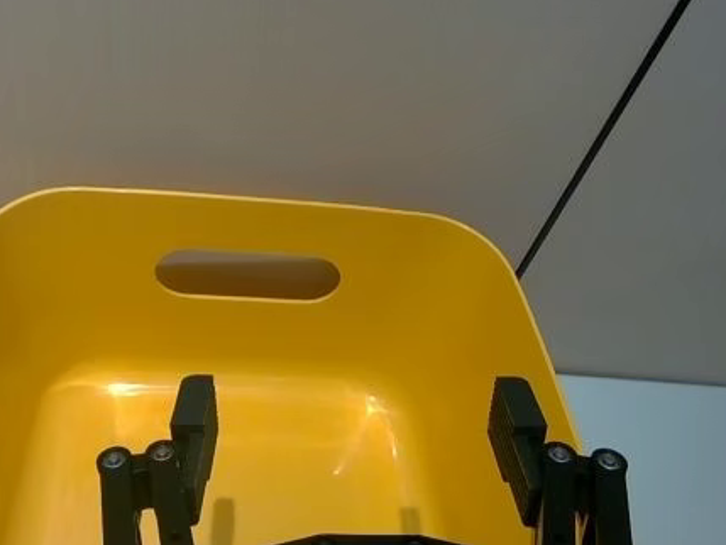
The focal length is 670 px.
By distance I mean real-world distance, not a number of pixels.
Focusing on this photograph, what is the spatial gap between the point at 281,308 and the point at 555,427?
133mm

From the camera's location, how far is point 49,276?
266 millimetres

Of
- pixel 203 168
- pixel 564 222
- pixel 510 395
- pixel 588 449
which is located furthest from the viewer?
pixel 588 449

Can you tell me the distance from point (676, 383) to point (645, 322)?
75 mm

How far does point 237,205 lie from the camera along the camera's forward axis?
0.262 meters

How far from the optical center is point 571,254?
32.2cm

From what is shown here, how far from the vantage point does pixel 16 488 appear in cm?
26.9

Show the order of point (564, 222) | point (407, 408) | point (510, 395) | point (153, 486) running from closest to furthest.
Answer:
1. point (153, 486)
2. point (510, 395)
3. point (564, 222)
4. point (407, 408)

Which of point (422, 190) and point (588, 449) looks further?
point (588, 449)

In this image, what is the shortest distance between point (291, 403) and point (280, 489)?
0.148 ft

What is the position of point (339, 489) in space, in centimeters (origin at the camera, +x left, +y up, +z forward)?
(1.2, -10.4, 31.8)

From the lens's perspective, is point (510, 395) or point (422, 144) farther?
point (422, 144)

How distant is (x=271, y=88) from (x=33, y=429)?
187 mm

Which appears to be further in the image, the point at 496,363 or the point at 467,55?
the point at 496,363

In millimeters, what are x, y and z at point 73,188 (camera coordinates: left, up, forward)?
(109, 32, 243)

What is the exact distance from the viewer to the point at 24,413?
0.280 meters

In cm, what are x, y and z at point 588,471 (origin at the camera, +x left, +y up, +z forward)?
(-4.9, -4.4, 14.9)

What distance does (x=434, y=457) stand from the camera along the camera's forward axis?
1.067 ft

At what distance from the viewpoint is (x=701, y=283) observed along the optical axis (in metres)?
0.344

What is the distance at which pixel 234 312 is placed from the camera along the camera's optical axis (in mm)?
307

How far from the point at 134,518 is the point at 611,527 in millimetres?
98

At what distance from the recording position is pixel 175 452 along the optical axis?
14.7 cm
